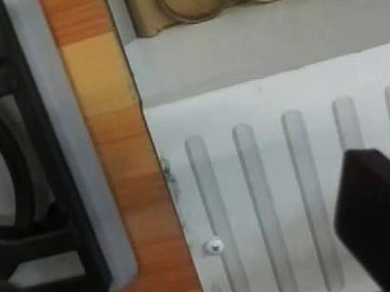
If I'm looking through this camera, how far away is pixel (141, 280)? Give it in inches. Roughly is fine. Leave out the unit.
12

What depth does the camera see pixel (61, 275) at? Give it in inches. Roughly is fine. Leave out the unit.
11

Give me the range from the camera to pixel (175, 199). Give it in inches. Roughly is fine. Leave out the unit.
11

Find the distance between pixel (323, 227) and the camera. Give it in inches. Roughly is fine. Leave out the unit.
12

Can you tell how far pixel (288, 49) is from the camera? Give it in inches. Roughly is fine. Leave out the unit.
11

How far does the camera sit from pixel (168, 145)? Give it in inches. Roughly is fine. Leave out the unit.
11

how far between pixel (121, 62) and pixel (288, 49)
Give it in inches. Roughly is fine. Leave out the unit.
3

